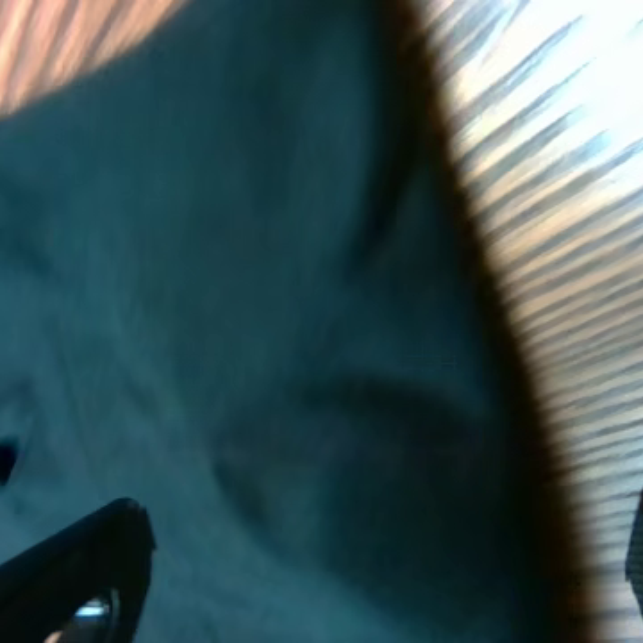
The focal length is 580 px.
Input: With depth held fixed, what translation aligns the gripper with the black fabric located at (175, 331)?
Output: left: 5 cm; up: 1 cm
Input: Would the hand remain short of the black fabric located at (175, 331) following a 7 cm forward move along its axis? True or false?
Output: false
